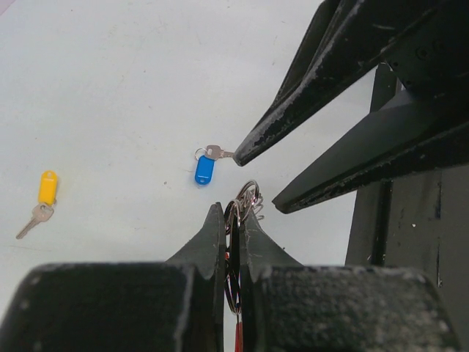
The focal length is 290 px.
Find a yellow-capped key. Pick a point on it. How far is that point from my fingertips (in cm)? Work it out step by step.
Where the fingertips would meet: at (233, 212), depth ≈ 14.9 cm
Yellow-capped key: at (47, 188), depth ≈ 37.4 cm
Ahead = object depth − fingertip depth = 37.4 − 14.9 = 22.5 cm
Right of the fingertips ≈ -24.7 cm
Down from the fingertips ≈ -0.4 cm
Total distance = √(ahead² + right² + down²) = √(22.5² + (-24.7)² + (-0.4)²) = 33.4 cm
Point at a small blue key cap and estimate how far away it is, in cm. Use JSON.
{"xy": [206, 164], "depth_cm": 39.1}
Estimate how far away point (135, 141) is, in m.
0.417
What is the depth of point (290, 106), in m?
0.093
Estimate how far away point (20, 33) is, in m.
0.519
